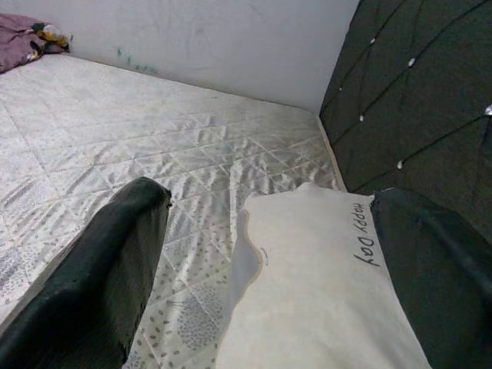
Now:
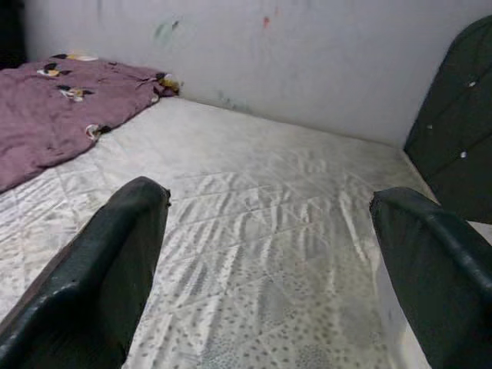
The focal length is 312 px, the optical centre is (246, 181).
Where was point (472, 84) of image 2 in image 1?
[372, 41]
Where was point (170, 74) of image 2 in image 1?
[51, 25]
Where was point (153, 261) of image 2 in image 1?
on the gripper
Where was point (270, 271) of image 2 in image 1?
hidden
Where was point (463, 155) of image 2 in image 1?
[361, 118]
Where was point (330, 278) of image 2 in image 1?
[185, 264]
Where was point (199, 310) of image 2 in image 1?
out of view
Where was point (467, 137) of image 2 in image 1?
[364, 100]
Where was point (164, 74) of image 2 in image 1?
[43, 24]
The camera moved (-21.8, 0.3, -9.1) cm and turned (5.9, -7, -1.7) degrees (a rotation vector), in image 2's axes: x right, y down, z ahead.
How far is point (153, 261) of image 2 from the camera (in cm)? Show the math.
Same point in image 1: it moves with the camera, so can't triangulate
Depth by eye ≈ 8.9 cm
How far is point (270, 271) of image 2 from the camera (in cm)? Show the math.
Same point in image 1: hidden, so can't triangulate
Depth by eye ≈ 61.7 cm
